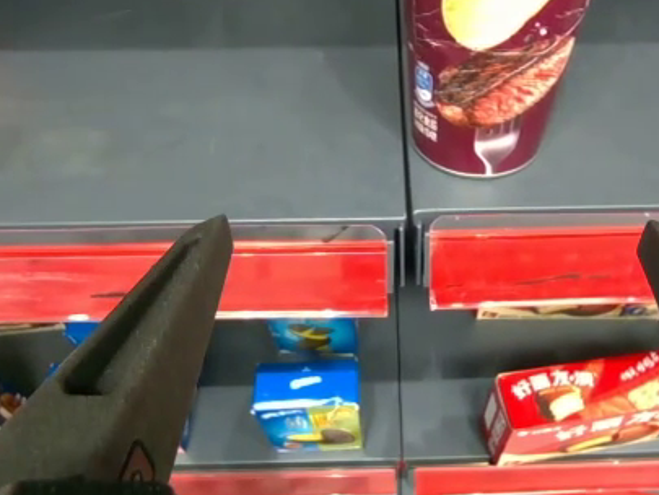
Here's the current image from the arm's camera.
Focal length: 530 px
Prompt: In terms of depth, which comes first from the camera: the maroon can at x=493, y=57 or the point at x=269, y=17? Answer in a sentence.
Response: The nearer one is the maroon can at x=493, y=57.

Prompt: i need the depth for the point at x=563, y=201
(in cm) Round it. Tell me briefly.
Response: About 24cm from the camera.

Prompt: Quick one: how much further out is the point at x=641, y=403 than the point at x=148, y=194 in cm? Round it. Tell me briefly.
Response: About 20cm.

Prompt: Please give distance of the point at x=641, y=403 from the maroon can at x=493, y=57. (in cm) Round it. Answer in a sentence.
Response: The distance is about 41cm.

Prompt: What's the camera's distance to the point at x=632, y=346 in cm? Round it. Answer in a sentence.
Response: It's 60cm away.

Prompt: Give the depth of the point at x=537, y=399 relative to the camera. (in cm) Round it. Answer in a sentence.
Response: The depth is 48cm.

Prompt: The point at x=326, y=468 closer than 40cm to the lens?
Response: no

